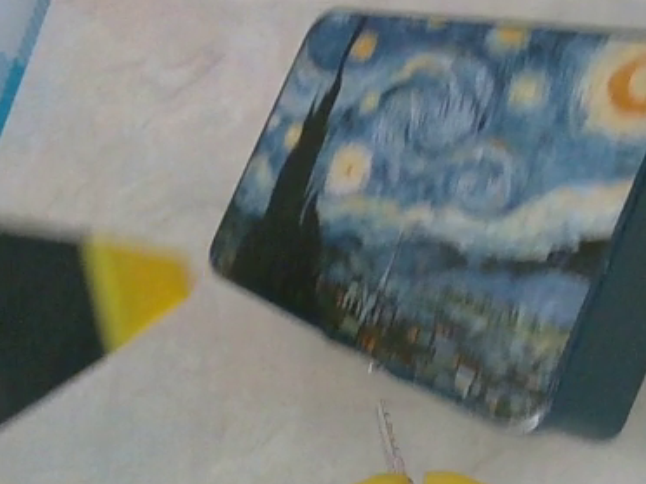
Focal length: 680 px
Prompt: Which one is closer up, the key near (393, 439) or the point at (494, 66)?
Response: the point at (494, 66)

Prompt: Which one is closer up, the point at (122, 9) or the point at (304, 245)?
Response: the point at (304, 245)

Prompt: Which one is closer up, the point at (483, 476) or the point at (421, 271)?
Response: the point at (421, 271)

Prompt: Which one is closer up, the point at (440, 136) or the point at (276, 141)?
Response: the point at (440, 136)

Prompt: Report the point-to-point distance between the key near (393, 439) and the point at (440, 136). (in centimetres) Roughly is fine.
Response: about 14cm

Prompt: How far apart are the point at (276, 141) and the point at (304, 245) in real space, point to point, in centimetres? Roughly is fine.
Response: about 6cm

